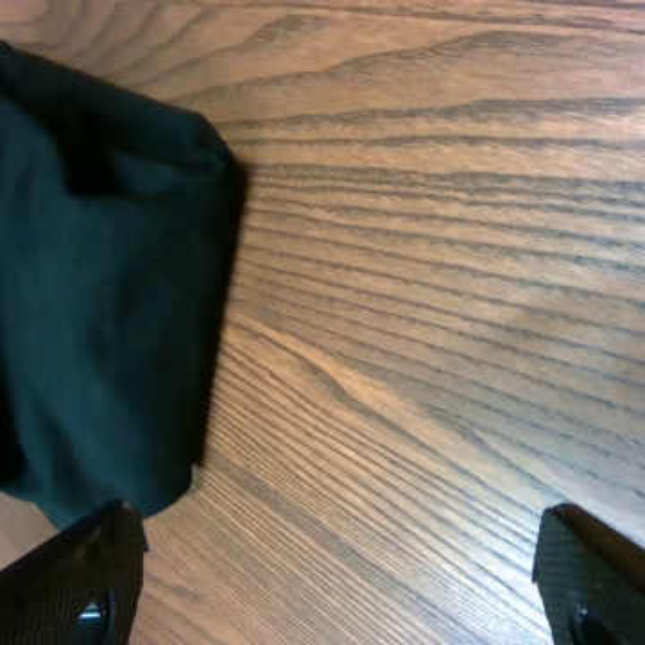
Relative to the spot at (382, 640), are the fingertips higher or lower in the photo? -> higher
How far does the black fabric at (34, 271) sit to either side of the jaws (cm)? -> left: 11.6 cm
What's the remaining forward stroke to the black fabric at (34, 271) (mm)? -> approximately 134 mm
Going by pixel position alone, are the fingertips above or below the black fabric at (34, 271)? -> below
